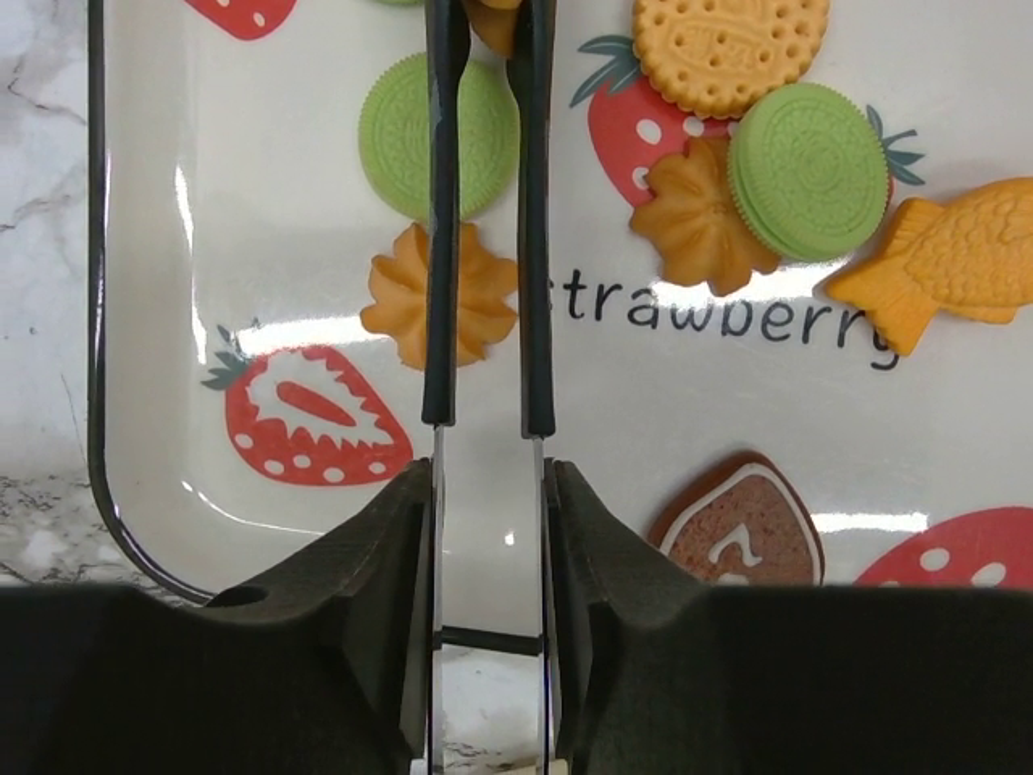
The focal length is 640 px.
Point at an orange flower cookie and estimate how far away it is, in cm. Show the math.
Location: (701, 238)
Endpoints: (667, 157), (728, 294)
Size in pixels = √((728 − 667)² + (294 − 157)²) = 150 px
Physical size ≈ 4.1 cm
Depth = focal length × physical size / size in pixels = 640 × 4.1 / 150 = 17.5 cm
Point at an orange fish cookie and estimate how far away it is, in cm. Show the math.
Location: (959, 257)
Endpoints: (917, 198), (954, 314)
Size in pixels = √((954 − 917)² + (314 − 198)²) = 122 px
Physical size ≈ 3.2 cm
Depth = focal length × physical size / size in pixels = 640 × 3.2 / 122 = 16.8 cm
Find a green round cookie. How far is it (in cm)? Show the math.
Location: (809, 173)
Endpoints: (781, 90), (836, 255)
Size in pixels = √((836 − 781)² + (255 − 90)²) = 174 px
Physical size ≈ 4.3 cm
Depth = focal length × physical size / size in pixels = 640 × 4.3 / 174 = 15.8 cm
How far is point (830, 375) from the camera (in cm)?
17.9
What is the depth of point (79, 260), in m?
0.194
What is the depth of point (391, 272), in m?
0.179
